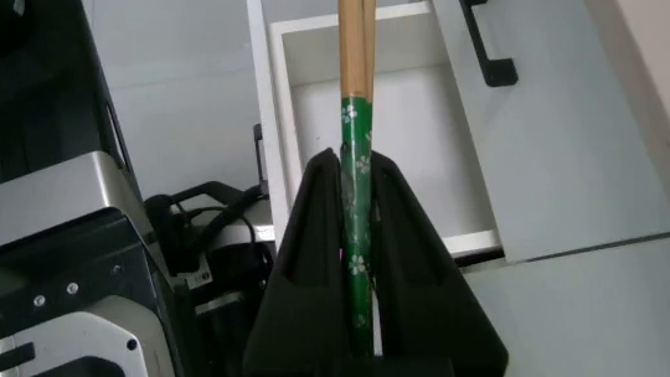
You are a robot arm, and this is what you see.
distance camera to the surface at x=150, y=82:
102.4 cm.
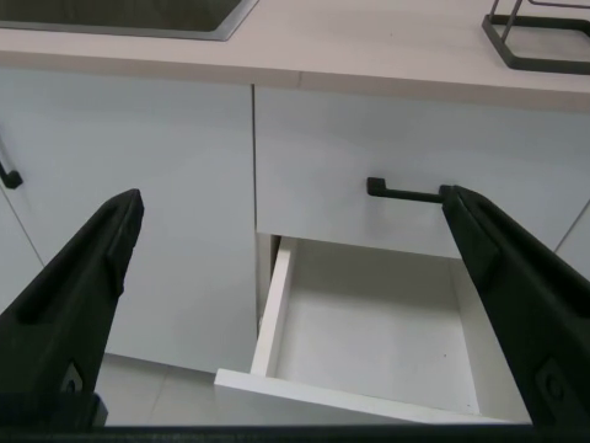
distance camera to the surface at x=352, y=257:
75.3 cm.
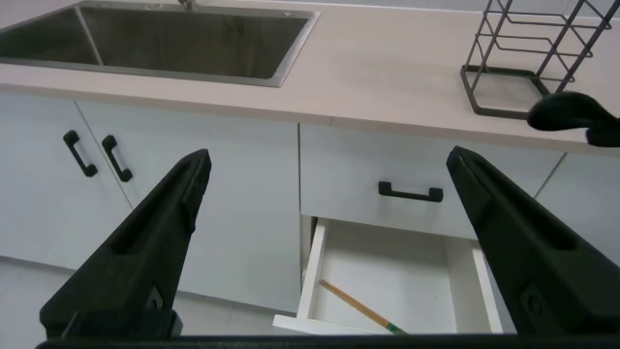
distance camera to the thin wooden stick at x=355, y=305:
66.5 cm.
